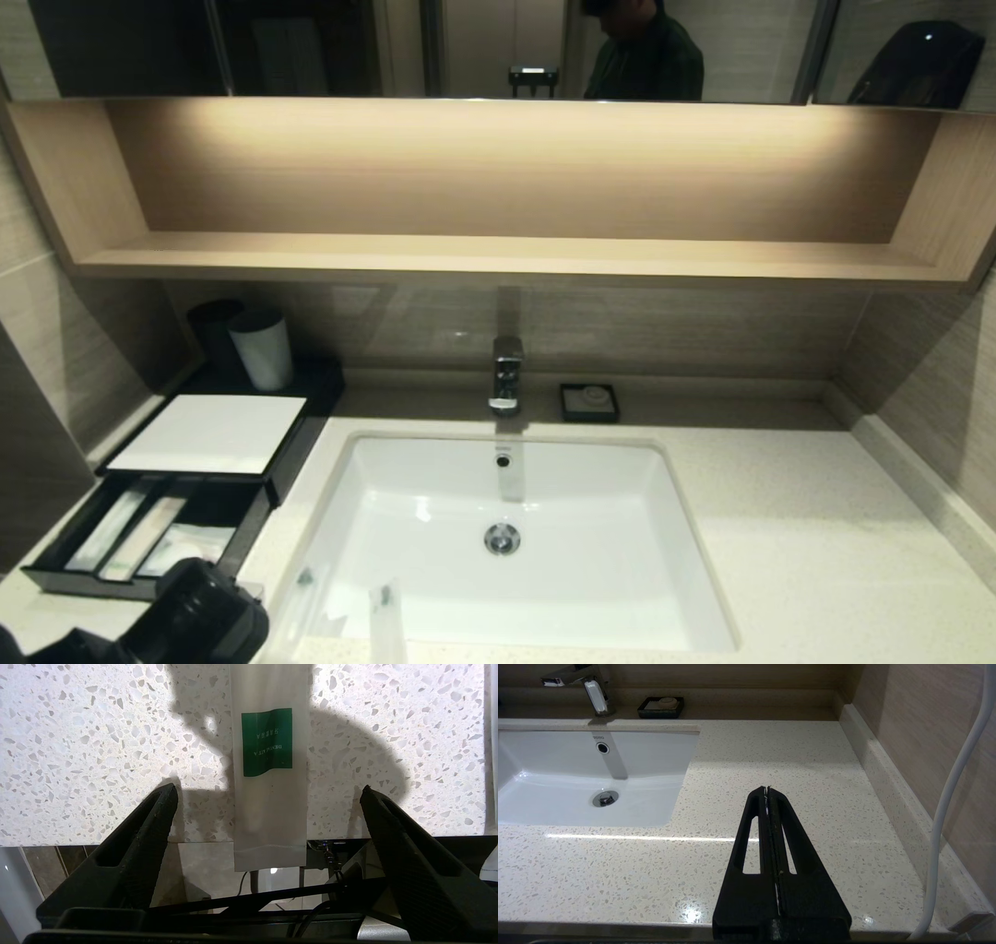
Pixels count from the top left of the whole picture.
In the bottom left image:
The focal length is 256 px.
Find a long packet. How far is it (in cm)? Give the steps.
Pixel: (268, 781)
Opposite edges: (234, 777), (307, 777)
Apparent size = 307 − 234 = 73 px
Physical size ≈ 3.8 cm
Depth = focal length × physical size ÷ apparent size = 256 × 3.8 ÷ 73 = 13.3 cm
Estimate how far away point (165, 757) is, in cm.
13.0
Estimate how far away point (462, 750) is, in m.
0.12
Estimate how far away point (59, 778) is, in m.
0.14
